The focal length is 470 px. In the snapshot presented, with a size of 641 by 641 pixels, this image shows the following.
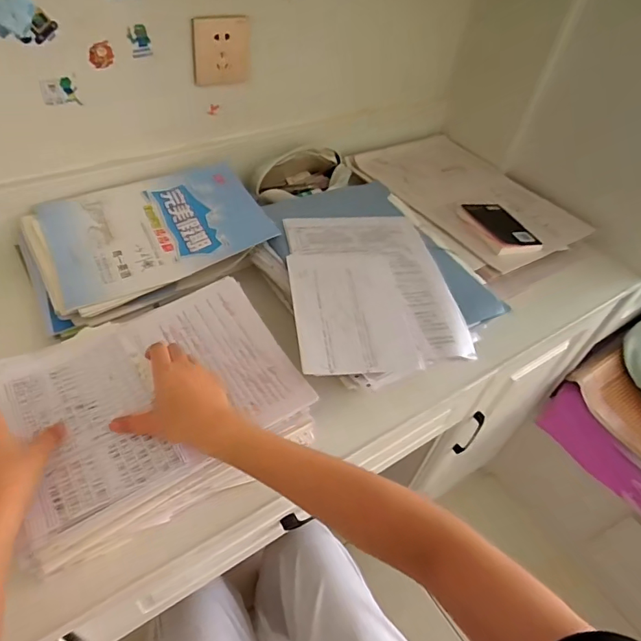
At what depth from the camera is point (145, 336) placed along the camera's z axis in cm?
54.4

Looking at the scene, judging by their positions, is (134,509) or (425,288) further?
(425,288)

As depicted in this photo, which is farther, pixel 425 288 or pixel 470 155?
pixel 470 155

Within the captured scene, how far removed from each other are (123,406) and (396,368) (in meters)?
0.293

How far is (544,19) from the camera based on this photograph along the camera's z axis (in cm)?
82.7

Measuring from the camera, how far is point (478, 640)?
1.008ft

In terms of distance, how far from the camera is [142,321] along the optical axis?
0.556 m

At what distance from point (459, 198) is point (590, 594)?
3.302ft

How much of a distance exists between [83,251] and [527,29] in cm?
85.2

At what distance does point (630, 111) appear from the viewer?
36.99 inches

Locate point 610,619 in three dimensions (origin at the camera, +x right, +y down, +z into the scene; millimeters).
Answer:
(672, 695, 1137)

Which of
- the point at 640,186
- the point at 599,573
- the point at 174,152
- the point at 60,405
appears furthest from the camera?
the point at 599,573

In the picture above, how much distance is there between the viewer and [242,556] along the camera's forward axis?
55.6 centimetres

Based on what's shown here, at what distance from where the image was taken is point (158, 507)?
1.464 feet

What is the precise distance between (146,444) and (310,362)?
7.33 inches

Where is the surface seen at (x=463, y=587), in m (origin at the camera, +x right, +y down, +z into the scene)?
(0.095, 0.178, 0.321)

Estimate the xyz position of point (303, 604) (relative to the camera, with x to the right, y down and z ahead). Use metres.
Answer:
(-0.025, 0.386, 0.641)

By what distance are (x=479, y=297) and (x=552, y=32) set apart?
0.530 metres

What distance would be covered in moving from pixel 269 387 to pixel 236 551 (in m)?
0.212

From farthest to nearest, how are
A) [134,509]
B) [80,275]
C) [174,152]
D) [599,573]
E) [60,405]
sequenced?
[599,573]
[174,152]
[80,275]
[60,405]
[134,509]

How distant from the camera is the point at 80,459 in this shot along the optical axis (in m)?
0.434

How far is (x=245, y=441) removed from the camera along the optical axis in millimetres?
409

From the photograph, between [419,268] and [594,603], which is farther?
[594,603]
